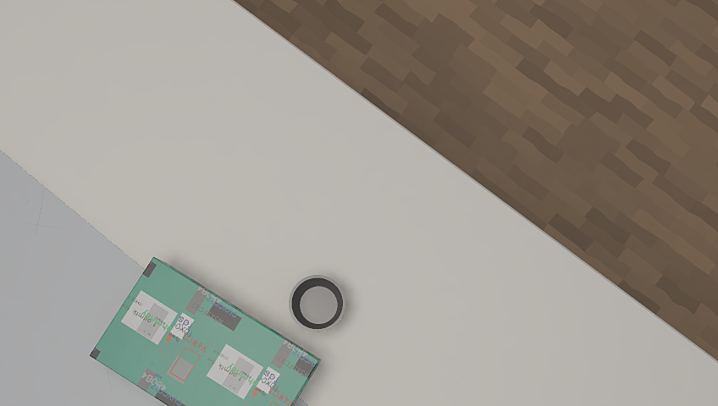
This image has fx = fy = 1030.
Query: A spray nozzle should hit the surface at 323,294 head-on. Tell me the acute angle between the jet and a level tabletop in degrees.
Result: 90
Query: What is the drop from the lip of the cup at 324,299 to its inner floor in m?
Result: 0.031
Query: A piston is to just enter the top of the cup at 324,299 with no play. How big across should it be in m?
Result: 0.044
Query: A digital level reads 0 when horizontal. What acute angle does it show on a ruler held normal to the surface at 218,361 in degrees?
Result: 90
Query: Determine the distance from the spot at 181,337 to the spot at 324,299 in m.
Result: 0.132
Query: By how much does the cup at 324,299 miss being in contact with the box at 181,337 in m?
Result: 0.015
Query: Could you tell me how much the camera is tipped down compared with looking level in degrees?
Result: 82
